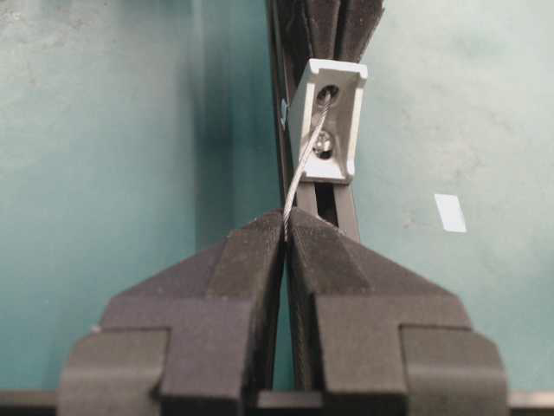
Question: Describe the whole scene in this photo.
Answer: A silver metal bracket is fixed to a dark slotted rail, with a thin cable running from it toward the camera. Dark, blocky gripper fingers fill the lower part of the view. Behind everything is a smooth blue-green surface with a small white patch on the right.

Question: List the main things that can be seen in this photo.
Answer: A silver bracket, a dark slotted rail, a thin cable, dark gripper fingers, a white patch and a blue-green surface.

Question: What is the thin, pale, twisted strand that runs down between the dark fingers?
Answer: A thin cable or cord

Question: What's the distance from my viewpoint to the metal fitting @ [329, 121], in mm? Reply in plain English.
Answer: Roughly 187 mm.

